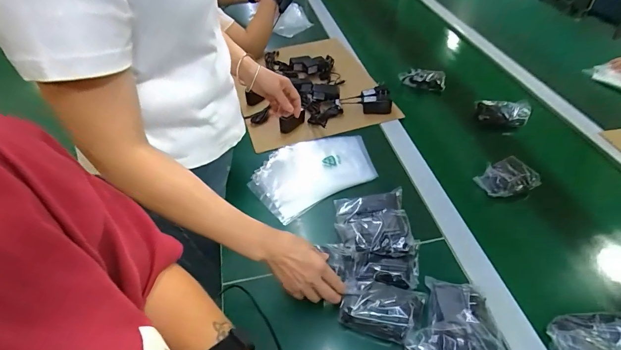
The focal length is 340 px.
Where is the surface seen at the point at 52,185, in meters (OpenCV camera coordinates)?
(-0.145, 0.006, 0.190)

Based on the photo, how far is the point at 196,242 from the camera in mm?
650

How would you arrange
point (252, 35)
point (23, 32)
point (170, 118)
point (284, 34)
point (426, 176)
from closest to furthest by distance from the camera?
point (23, 32) < point (170, 118) < point (426, 176) < point (252, 35) < point (284, 34)

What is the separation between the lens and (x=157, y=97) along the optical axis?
478mm

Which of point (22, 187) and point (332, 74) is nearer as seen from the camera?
point (22, 187)

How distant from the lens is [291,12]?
1.356 m

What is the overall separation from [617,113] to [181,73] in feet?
3.557

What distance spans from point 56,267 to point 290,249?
32.1 cm

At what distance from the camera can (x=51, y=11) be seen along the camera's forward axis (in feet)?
0.923

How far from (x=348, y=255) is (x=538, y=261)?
715mm

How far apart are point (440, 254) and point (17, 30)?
0.651 meters

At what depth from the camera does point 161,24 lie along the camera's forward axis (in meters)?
0.418

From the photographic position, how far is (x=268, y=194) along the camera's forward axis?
0.706 meters

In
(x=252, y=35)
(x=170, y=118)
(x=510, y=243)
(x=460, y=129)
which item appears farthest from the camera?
(x=252, y=35)

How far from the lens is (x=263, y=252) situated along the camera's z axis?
1.522 ft

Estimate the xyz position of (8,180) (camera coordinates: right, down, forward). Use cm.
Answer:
(-15.0, 0.3, 16.8)

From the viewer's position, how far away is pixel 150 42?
0.429m

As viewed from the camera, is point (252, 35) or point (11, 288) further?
point (252, 35)

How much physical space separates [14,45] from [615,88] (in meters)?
1.211

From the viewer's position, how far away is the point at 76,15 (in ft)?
0.961

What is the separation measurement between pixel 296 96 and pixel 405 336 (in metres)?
0.494

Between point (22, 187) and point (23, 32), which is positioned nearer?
point (22, 187)

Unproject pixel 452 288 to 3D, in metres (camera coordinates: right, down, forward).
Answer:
(0.211, 0.169, 0.503)
